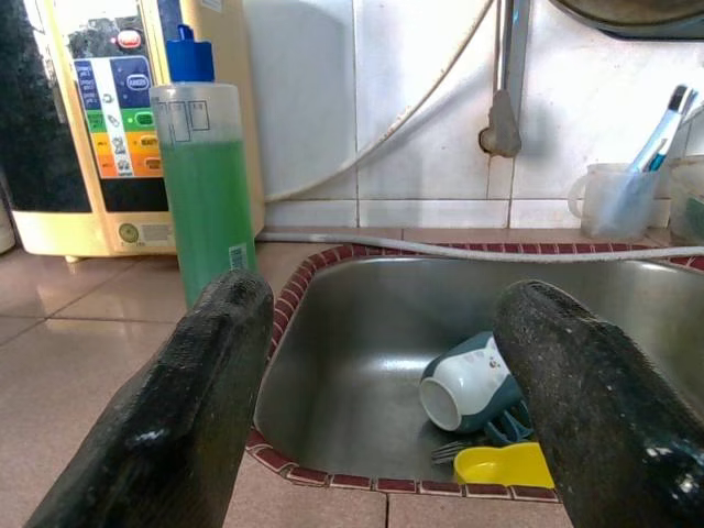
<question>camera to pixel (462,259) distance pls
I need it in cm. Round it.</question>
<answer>The camera is 49 cm from pixel (462,259).</answer>
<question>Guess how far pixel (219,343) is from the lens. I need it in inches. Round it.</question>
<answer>Maybe 3 in.</answer>
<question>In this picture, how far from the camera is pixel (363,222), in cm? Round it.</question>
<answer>That's 58 cm.</answer>
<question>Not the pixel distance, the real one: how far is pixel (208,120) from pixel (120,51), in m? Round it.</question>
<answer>Close to 0.14 m.</answer>
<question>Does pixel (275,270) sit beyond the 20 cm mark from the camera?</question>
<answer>yes</answer>
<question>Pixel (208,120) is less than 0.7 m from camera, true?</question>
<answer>yes</answer>
